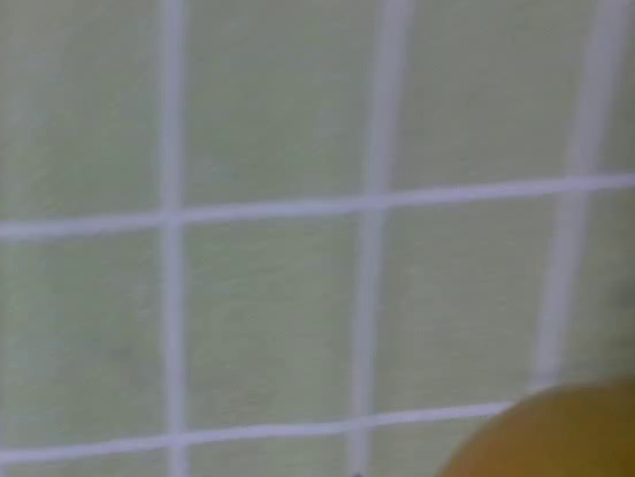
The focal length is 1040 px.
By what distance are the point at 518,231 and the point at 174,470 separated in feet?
0.270

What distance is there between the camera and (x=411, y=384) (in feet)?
0.683

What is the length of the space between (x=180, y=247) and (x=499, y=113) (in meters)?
0.061

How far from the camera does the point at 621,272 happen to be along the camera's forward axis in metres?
0.205

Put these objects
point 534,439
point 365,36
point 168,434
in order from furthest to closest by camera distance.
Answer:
point 168,434, point 365,36, point 534,439

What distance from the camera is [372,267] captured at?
0.198m

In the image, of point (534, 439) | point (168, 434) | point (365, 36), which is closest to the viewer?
point (534, 439)

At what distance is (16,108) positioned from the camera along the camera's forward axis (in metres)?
0.177

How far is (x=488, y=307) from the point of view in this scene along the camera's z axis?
0.204 m

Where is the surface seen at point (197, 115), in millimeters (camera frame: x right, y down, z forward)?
(-21, -21, 182)

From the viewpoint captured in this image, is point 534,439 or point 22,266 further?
point 22,266

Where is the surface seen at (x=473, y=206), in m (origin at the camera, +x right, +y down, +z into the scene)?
(0.028, -0.006, 0.196)

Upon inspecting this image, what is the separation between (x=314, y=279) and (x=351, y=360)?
0.019 meters

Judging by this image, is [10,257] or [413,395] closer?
[10,257]

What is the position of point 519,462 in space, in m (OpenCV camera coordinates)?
(0.019, 0.021, 0.101)

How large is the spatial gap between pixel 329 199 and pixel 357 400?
43 mm

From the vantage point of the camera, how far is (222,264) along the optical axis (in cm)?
19.3

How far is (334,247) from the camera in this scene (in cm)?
19.5

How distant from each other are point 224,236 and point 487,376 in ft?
0.199

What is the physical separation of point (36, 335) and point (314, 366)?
54 millimetres

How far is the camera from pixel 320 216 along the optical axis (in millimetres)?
192

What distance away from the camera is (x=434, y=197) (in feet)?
0.636
